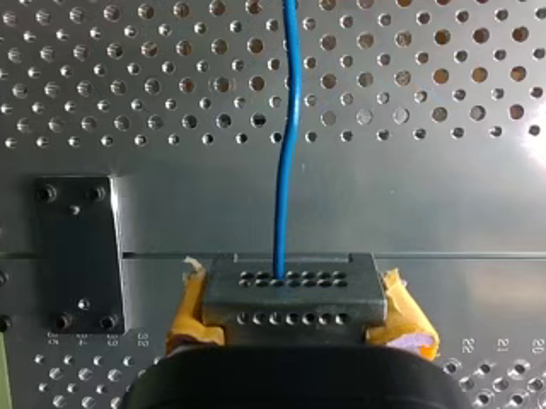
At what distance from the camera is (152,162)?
1.002 ft

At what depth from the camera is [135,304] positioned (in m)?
0.32

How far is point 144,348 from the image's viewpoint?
32.7 centimetres

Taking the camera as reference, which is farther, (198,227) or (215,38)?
(198,227)

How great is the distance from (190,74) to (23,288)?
173mm

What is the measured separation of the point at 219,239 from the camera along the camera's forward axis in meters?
0.31

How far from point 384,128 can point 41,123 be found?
0.656 feet

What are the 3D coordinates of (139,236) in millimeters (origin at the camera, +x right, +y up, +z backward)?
(-82, -19, -314)

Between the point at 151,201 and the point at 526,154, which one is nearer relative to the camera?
the point at 526,154

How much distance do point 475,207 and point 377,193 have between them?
5.5 cm

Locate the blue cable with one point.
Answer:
(285, 171)

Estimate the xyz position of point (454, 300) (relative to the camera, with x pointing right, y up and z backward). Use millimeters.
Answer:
(107, -57, -298)

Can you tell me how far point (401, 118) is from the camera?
286mm

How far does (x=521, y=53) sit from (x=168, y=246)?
0.738ft

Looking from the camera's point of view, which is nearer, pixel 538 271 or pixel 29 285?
pixel 538 271

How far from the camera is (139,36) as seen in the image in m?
0.29

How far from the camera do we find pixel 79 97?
0.995 ft

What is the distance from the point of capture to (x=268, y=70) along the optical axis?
288 millimetres
